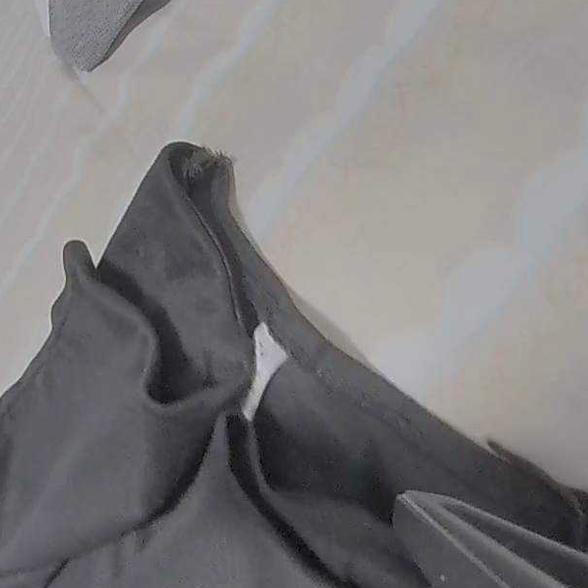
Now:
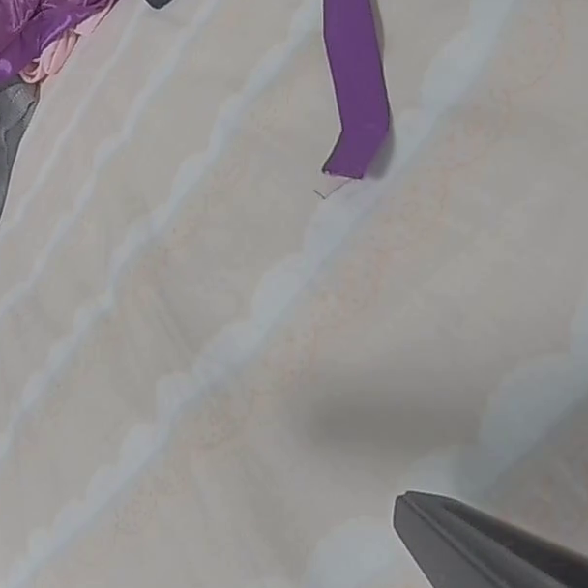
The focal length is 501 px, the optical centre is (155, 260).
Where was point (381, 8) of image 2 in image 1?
out of view
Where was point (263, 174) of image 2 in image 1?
out of view
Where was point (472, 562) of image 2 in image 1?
on the gripper
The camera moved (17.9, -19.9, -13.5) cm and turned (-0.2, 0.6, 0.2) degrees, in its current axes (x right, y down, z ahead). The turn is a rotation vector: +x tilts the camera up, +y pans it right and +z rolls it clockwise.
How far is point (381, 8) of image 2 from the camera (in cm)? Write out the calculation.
Match in image 1: out of view, so can't triangulate
Depth by eye ≈ 15.5 cm
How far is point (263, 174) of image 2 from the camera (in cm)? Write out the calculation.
Match in image 1: out of view, so can't triangulate
Depth by eye ≈ 17.9 cm
